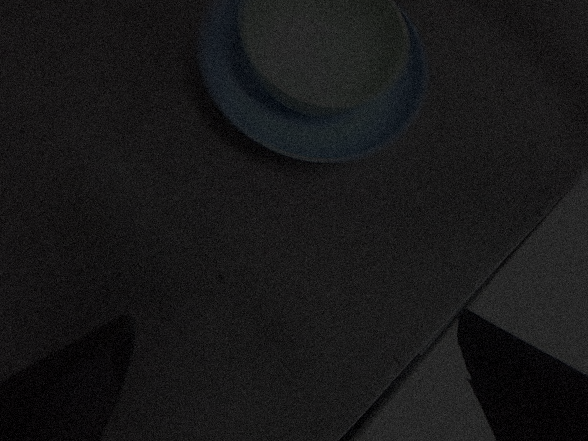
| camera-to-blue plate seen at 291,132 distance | 432 mm |
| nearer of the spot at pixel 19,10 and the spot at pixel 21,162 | the spot at pixel 21,162 |
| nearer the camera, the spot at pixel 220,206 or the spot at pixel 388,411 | the spot at pixel 388,411 |
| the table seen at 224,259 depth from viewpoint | 370 mm |
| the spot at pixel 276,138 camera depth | 416 mm |
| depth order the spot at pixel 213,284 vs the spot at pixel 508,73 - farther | the spot at pixel 508,73 |
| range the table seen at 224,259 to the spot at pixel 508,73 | 411 mm |
